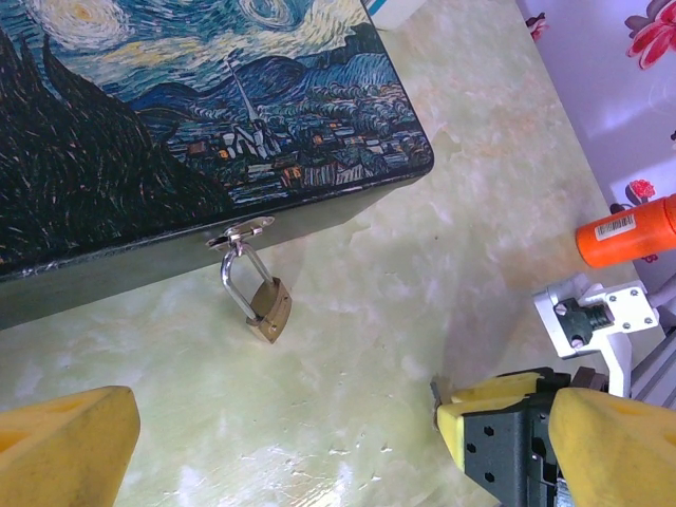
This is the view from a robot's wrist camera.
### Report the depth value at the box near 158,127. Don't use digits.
Fifteen centimetres

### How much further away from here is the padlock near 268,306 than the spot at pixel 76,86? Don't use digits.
Eight centimetres

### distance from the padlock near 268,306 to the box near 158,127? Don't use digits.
Eleven centimetres

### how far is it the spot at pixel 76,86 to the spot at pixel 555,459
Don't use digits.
Twenty-eight centimetres

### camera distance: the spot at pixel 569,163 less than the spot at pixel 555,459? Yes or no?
No

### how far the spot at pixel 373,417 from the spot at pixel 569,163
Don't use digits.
Forty-four centimetres

